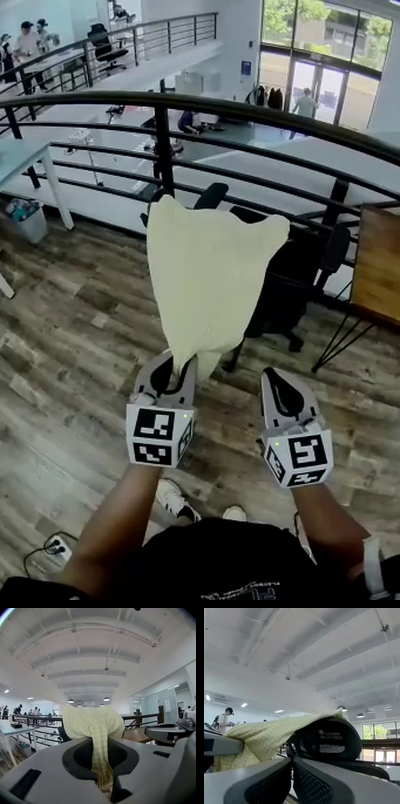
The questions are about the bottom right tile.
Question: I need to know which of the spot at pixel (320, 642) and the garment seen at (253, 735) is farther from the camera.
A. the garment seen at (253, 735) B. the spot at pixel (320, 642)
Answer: B.

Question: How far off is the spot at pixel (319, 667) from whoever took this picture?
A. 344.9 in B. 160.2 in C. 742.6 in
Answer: B.

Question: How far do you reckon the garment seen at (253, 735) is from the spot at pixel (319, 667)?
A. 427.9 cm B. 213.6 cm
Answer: A.

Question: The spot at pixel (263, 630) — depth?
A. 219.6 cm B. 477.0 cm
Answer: A.

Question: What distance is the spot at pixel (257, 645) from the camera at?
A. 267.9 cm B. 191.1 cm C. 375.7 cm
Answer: A.

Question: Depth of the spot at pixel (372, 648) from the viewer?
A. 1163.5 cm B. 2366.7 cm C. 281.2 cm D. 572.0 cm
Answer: C.

